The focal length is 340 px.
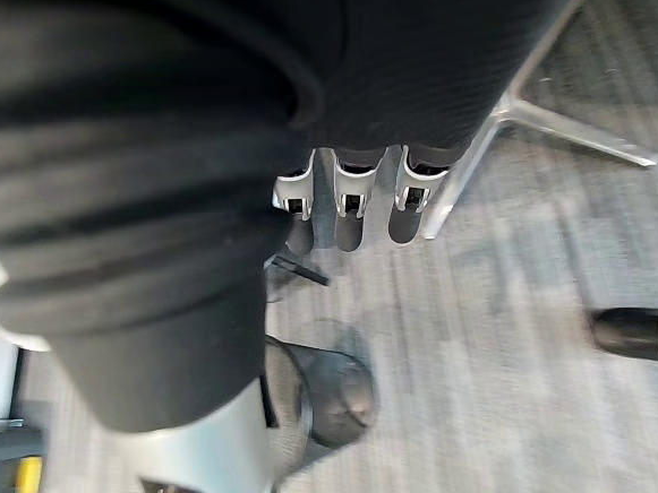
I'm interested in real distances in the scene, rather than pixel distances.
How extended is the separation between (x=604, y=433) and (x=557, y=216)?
1.049 ft

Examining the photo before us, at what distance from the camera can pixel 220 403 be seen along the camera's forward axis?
0.206ft

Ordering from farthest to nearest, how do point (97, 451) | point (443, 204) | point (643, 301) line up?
point (97, 451)
point (443, 204)
point (643, 301)

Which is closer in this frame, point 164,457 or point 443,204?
point 164,457

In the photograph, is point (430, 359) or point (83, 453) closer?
point (430, 359)

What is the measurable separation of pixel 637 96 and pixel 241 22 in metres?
0.711

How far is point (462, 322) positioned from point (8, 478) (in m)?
1.547

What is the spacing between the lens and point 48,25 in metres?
0.034

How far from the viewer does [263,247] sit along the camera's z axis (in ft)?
0.201

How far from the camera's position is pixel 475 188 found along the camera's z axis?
62.5cm

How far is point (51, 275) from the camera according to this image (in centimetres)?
4.7

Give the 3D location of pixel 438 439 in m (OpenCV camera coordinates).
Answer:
(0.185, 0.325, 0.562)

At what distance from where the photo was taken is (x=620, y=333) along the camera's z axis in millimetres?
445

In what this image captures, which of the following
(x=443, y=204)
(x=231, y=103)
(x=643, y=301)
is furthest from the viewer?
(x=443, y=204)

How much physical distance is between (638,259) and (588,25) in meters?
0.401

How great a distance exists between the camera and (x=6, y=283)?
0.156ft

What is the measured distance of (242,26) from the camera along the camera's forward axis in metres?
0.042

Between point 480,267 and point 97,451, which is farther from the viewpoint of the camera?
point 97,451

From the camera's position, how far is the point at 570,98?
1.879ft

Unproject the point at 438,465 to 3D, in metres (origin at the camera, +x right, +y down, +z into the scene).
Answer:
(0.183, 0.365, 0.552)

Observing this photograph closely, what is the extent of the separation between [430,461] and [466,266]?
0.338 metres

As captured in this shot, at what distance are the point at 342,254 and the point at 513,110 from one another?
40.4 centimetres

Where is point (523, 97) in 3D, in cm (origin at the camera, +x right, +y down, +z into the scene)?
(33.8, -25.8, 60.7)
